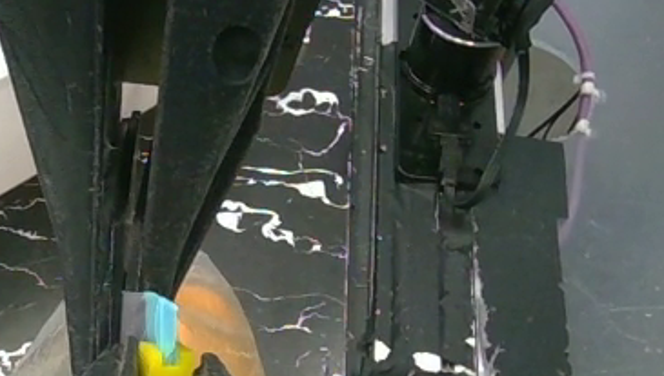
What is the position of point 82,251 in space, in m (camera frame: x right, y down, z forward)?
(-0.045, 0.011, 0.136)

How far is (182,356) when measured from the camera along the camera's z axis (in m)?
0.14

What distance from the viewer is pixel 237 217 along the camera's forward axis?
520mm

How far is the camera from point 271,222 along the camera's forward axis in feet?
1.71

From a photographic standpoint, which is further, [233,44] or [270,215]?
[270,215]

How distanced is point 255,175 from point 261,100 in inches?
16.12

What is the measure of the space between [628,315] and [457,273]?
10.6 centimetres

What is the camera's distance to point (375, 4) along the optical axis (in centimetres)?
65.2

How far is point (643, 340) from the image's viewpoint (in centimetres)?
51.7

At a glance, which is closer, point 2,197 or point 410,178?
point 2,197

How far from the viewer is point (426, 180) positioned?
0.56 meters

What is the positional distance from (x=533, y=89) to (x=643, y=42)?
0.11 m

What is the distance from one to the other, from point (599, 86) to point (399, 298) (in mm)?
242

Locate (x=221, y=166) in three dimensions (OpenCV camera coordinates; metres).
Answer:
(-0.019, -0.004, 0.132)

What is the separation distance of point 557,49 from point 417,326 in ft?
0.87

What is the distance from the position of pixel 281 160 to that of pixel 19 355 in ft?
0.72

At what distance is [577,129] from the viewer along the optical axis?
603 mm

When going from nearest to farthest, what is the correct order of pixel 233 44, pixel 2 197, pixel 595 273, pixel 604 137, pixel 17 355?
pixel 233 44
pixel 17 355
pixel 2 197
pixel 595 273
pixel 604 137

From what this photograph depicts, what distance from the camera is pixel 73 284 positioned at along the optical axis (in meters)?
0.14

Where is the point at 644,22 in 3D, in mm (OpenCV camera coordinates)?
(234, -124, 681)

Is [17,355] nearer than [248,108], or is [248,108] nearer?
[248,108]

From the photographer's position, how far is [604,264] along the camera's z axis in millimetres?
545

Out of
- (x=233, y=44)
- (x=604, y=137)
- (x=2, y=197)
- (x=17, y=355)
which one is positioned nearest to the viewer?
(x=233, y=44)
